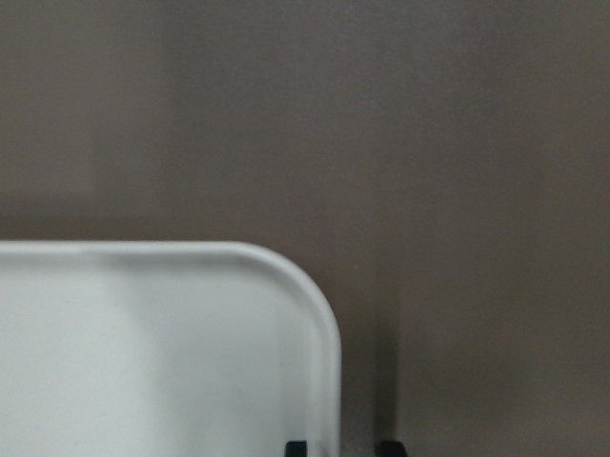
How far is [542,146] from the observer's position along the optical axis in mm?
131

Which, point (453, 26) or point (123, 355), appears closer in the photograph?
point (453, 26)

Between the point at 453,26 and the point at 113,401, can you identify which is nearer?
the point at 453,26

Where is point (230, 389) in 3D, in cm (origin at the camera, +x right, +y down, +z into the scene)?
(-2.5, 5.4, 14.6)

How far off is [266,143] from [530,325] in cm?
10.2

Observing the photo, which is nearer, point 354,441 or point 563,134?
point 563,134

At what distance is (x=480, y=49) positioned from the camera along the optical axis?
126mm

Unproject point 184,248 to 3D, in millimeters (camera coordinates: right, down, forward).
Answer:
(-39, 7, 140)

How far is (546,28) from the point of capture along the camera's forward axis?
4.88 inches

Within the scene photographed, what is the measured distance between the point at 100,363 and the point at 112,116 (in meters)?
0.081

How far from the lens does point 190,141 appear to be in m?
0.135

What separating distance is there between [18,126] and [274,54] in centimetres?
8.2

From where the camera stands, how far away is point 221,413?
0.484 ft

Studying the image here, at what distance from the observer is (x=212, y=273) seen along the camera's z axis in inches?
5.57

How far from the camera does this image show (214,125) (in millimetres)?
133

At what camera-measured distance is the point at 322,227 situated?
5.44 inches

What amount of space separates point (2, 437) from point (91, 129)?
0.111 meters

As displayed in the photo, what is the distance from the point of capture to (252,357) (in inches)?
5.70

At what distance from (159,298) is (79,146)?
54 millimetres

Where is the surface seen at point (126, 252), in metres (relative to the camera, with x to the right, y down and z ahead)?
(-0.058, 0.008, 0.142)
